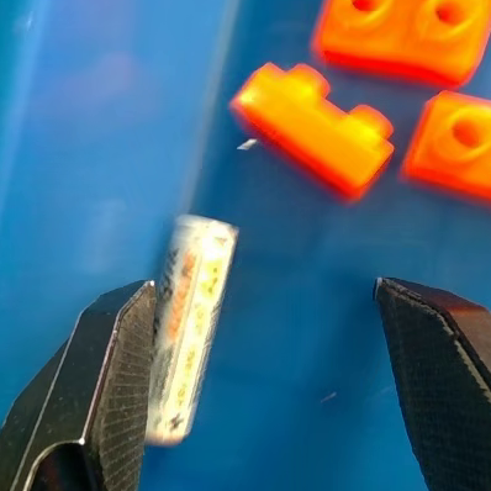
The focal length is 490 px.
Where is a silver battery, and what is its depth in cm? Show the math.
Position in the image: (191, 323)
Edges: (157, 444), (209, 218)
Size in the image = √((209 − 157)² + (444 − 218)²) = 232 px
Physical size ≈ 5.2 cm
Distance from the camera = focal length × physical size ÷ size in the image = 490 × 5.2 ÷ 232 = 11.0 cm
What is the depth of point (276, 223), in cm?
11.4
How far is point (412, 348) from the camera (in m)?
0.09
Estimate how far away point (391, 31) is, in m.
0.10
